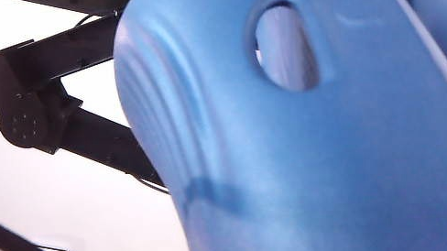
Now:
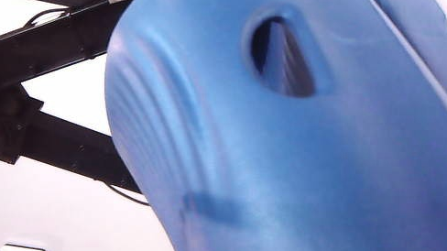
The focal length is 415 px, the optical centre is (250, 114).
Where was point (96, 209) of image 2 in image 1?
[118, 211]
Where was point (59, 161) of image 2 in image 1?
[94, 154]
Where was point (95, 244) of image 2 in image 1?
[116, 245]
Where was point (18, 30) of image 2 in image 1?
[59, 34]
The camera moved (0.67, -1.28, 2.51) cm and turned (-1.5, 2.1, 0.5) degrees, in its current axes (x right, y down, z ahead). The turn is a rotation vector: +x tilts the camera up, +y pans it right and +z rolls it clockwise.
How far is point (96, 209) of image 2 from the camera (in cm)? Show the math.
In image 1: (118, 211)
Lens distortion: small
Without the rotation = (118, 211) rotated by (1.5, -2.1, -0.5) degrees = (103, 202)
Parallax in x = 103 - 96 = 7 px, too small to triangulate
Depth ≈ 111.2 cm
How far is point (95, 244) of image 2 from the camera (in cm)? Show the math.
In image 1: (116, 245)
Lens distortion: small
Without the rotation = (116, 245) rotated by (1.5, -2.1, -0.5) degrees = (101, 236)
Parallax in y = 236 - 244 = -8 px, too small to triangulate
Depth ≈ 115.0 cm
